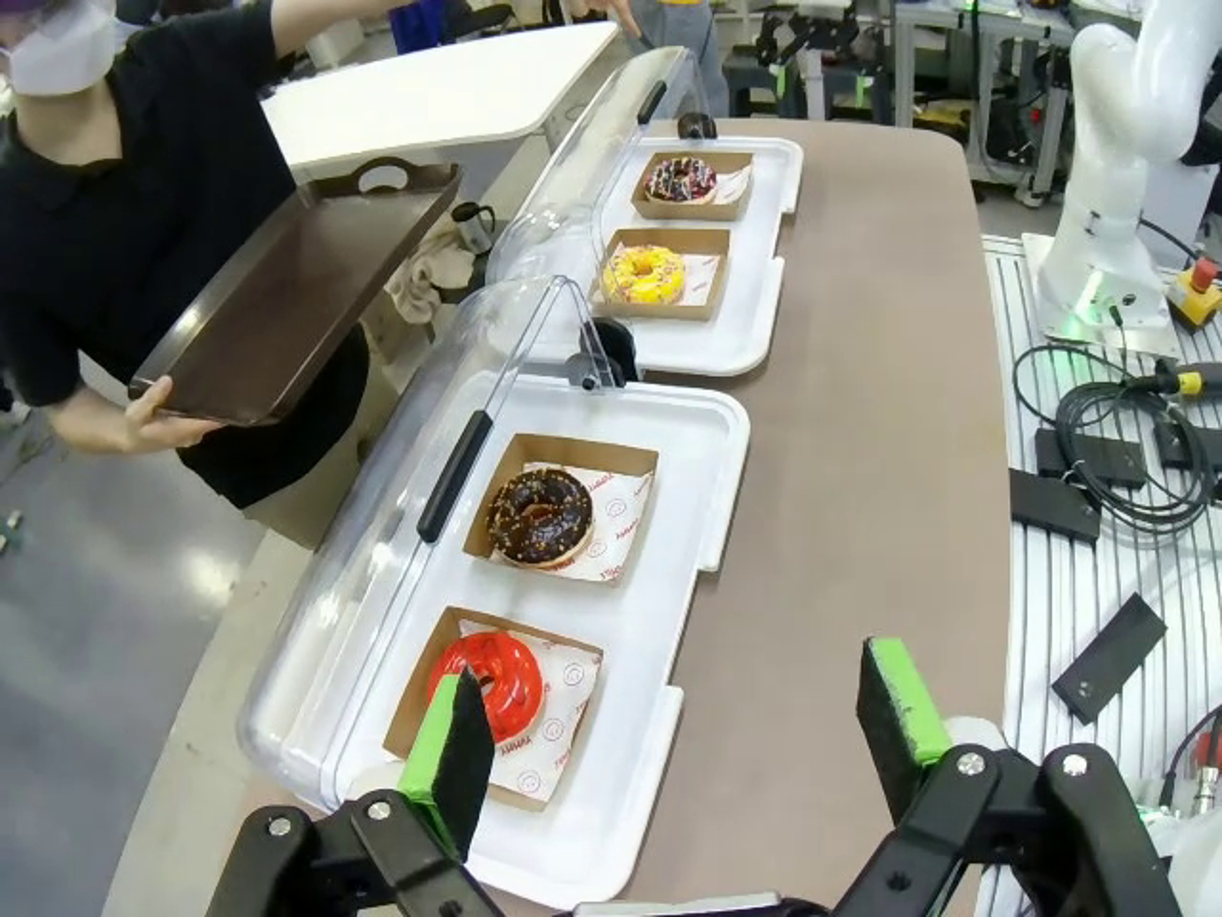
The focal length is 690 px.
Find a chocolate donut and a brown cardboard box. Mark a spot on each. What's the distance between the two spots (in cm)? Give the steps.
Chocolate donut: pixel (541, 516), depth ≈ 58.6 cm
Brown cardboard box: pixel (722, 163), depth ≈ 87.3 cm
Gap across the image ≈ 50.5 cm
Depth gap = 87.3 - 58.6 = 28.7 cm
Distance = √(gap across the image² + depth gap²) = √(50.5² + 28.7²) = 58.1 cm
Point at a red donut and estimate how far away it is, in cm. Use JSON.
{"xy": [503, 663], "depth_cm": 50.5}
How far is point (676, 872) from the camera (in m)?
0.426
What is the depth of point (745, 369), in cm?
64.4
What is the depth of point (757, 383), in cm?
66.3
